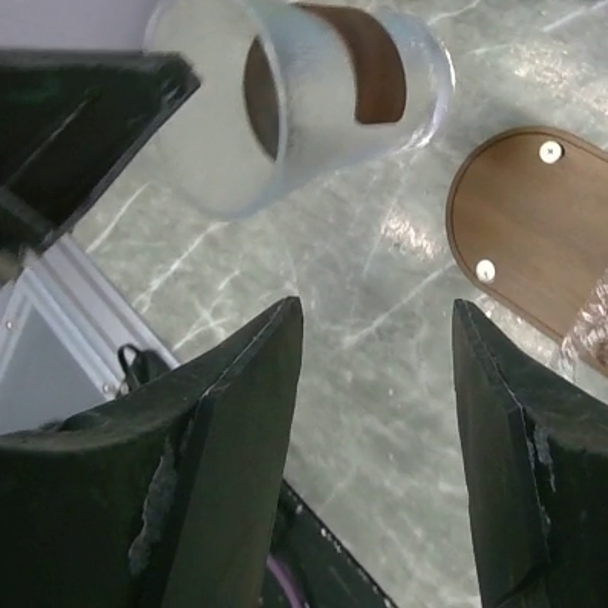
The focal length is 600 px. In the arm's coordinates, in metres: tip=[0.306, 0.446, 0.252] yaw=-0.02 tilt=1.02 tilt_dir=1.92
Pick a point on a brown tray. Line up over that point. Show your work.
Brown tray: at (542, 221)
Spot straight below the gripper: (578, 285)
Error right in the image ~ -0.019 m
Error up in the image ~ 0.035 m
Image right, in the arm's axes = (cos(yaw), sin(yaw)) = (cos(-0.02), sin(-0.02)) = (1.000, -0.020)
Image up, in the arm's axes = (-sin(yaw), cos(yaw)) = (0.020, 1.000)
Move = error right * image right + error up * image up = -0.019 * (1.000, -0.020) + 0.035 * (0.020, 1.000) = (-0.018, 0.035) m
Goal = tip + move = (0.306, 0.446) + (-0.018, 0.035) = (0.288, 0.481) m
Length of the move = sqrt((-0.018)**2 + 0.035**2) = 0.039 m
Already lined up (within 0.02 m)? 0.039 >= 0.02, so no
